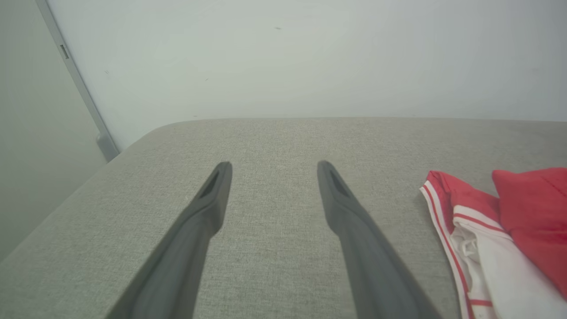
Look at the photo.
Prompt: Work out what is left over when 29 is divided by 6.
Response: Dividing 29 by 6 leaves a remainder of 5.

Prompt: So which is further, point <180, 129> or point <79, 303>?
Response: point <180, 129>

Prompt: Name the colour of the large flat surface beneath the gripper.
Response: Grey

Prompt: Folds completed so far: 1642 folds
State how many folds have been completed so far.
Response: 1642 folds

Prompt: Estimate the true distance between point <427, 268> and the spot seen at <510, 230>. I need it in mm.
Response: approximately 81 mm

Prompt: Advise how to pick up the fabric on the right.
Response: Pinch a raised fold gently between the fingers and lift it slowly so it doesn't snag or drag.

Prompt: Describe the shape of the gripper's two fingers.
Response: They are long and slender, narrowing towards rounded tips.

